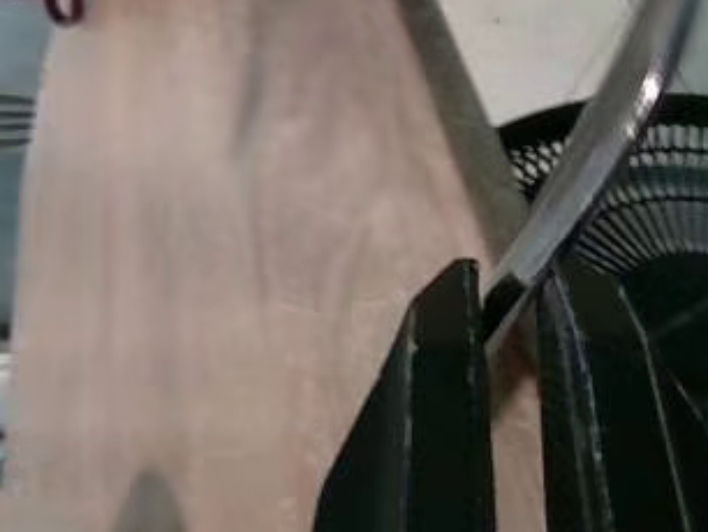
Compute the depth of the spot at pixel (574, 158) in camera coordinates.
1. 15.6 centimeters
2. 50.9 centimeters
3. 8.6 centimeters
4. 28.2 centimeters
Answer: 3
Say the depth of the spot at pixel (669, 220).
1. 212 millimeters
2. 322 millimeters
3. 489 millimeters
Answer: 3
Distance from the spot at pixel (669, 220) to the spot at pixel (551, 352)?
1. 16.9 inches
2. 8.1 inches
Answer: 1
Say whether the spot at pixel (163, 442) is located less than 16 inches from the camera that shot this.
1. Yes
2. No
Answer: 1
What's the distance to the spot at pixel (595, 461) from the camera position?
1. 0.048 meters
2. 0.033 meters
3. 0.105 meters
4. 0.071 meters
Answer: 4
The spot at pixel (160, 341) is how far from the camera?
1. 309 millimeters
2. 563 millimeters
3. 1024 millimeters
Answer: 1
